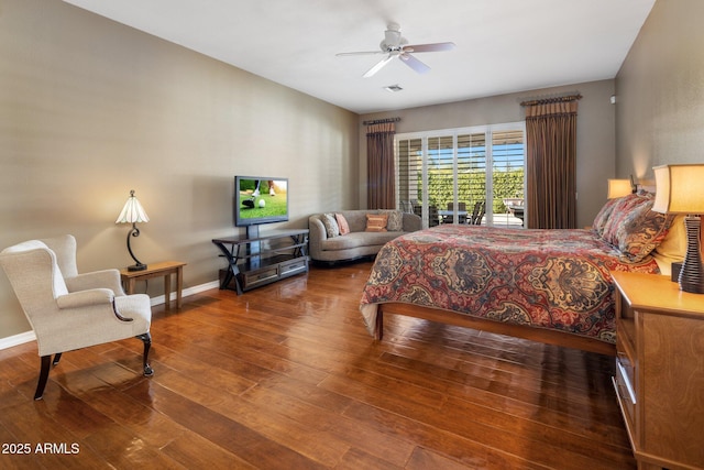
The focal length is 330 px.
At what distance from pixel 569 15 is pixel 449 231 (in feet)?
7.76

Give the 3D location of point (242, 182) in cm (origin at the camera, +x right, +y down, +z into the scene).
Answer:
(-141, -68, 430)

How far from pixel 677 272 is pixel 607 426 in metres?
0.82

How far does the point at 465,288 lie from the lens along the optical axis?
7.68ft

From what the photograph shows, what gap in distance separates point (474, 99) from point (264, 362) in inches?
222

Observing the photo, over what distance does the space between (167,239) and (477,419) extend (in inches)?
138

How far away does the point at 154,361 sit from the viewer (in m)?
2.34

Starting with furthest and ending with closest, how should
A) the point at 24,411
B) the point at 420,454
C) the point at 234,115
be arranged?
the point at 234,115, the point at 24,411, the point at 420,454

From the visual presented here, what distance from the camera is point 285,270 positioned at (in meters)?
4.65

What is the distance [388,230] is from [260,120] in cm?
295

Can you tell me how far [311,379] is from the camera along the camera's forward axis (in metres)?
2.10

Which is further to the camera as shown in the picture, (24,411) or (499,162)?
(499,162)

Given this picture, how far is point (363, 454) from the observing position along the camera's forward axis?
1.49 metres

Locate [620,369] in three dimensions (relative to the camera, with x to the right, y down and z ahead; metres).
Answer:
(1.34, 0.67, 1.66)

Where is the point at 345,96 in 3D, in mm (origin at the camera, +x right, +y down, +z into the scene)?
(-106, -2425, 5832)

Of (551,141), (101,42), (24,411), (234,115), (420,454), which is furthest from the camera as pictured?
(551,141)

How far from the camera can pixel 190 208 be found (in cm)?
398

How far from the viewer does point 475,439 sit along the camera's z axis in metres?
1.57

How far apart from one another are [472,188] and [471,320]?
424cm

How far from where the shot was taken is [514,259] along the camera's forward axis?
2227 mm

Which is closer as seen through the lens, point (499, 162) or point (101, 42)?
point (101, 42)

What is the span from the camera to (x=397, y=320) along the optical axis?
10.2 feet

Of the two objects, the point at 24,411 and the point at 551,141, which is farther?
the point at 551,141
